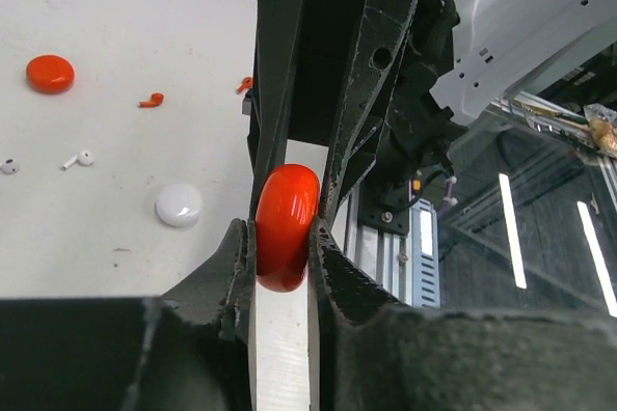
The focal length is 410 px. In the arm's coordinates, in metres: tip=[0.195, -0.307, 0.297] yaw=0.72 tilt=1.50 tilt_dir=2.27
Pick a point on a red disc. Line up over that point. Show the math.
Red disc: at (288, 206)
Going straight down, the gripper lands at: (285, 228)
Gap right in the picture ≈ -0.003 m
Gap up in the picture ≈ 0.001 m
Picture right, in the arm's axes = (cos(yaw), sin(yaw)) = (cos(0.72), sin(0.72)) = (0.752, 0.659)
Picture up, in the arm's axes = (-sin(yaw), cos(yaw)) = (-0.659, 0.752)
Move = gap right × picture right + gap up × picture up = -0.003 × (0.752, 0.659) + 0.001 × (-0.659, 0.752) = (-0.003, -0.001) m
New position = tip + move = (0.195, -0.307) + (-0.003, -0.001) = (0.192, -0.308) m
Distance to move = √((-0.003)² + (-0.001)²) = 0.003 m
Lined up before moving (within 0.02 m)? 0.003 < 0.02, so yes
